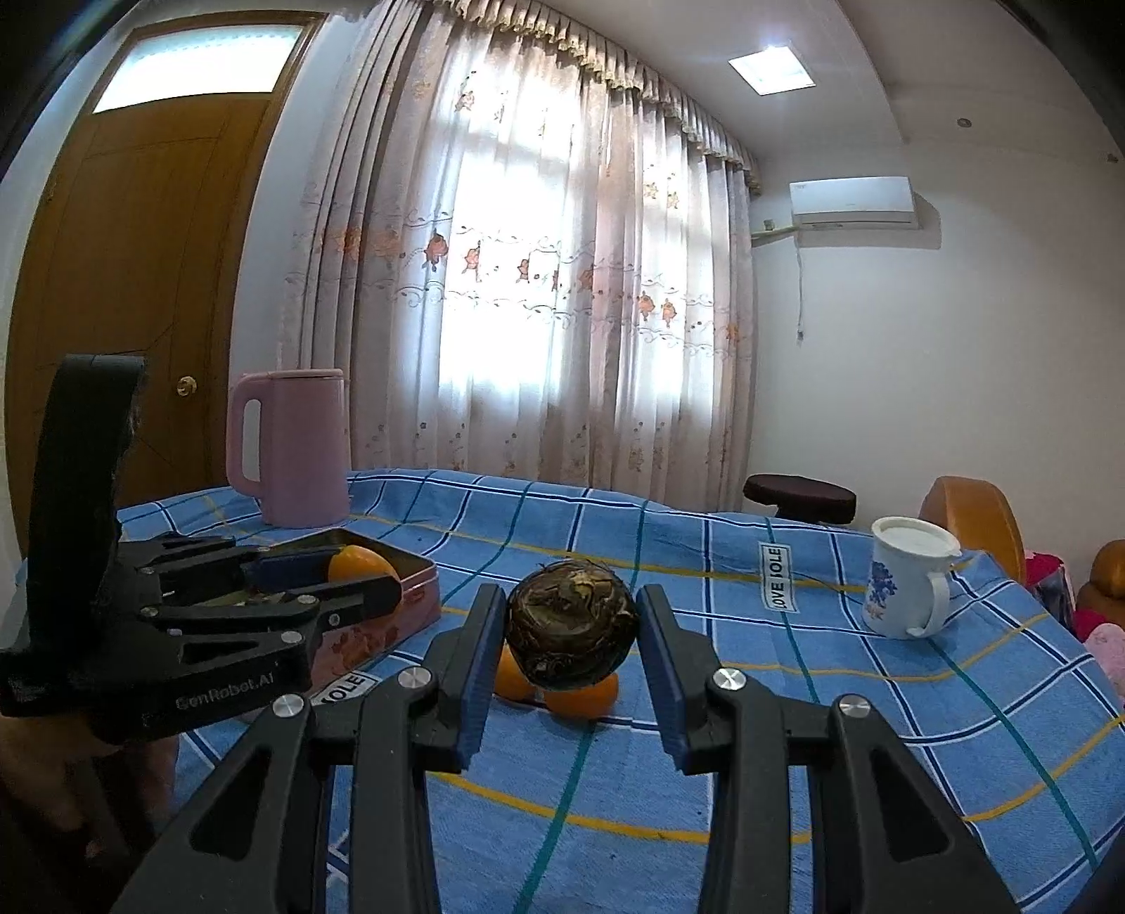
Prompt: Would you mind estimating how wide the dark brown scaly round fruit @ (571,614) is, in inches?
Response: 1.4in

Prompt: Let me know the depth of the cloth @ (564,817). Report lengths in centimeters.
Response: 15.8cm

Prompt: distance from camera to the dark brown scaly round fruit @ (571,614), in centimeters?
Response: 10.9cm

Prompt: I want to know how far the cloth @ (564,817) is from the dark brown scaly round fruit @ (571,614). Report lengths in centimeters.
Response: 13.1cm

